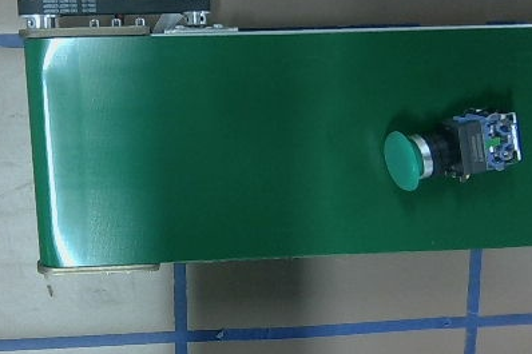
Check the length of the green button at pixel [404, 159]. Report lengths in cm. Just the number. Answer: 4.0
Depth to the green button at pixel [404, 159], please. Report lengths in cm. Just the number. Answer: 39.2
